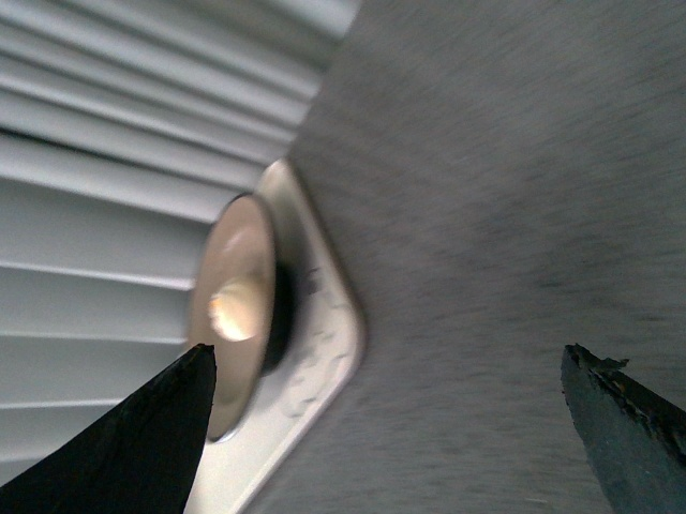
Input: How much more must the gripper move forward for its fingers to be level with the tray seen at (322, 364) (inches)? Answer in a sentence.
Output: Ignoring sideways offset, the tray seen at (322, 364) is ahead of the fingertips along the gripper's pointing direction by 6.4 in.
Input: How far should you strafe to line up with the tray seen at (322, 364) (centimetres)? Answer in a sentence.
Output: For the fingers to line up with the tray seen at (322, 364), the hand should shift 2.4 cm left.
